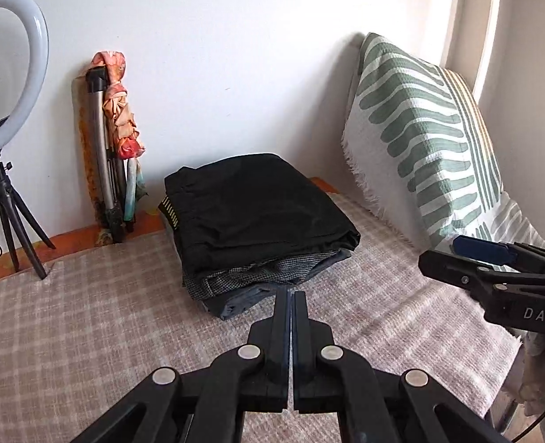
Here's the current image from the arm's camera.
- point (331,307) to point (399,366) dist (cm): 12.7
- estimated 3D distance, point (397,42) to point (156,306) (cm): 85.2
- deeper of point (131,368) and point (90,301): point (90,301)
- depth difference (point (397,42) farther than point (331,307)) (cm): 24.0
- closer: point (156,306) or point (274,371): point (274,371)
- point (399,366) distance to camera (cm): 28.5
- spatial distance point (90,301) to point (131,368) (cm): 12.9
